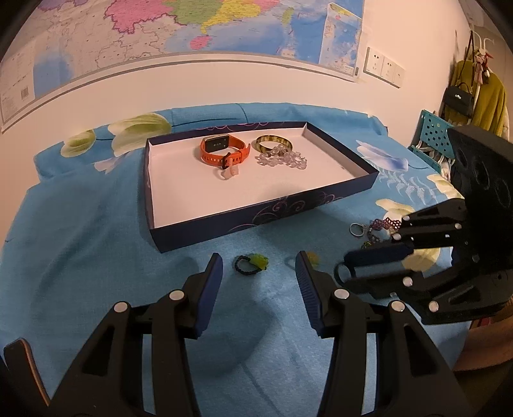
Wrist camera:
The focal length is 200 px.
gripper opening for the orange watch	69 mm.
camera depth of the shallow white-lined box tray	199 mm.
camera depth of the orange watch	277 mm.
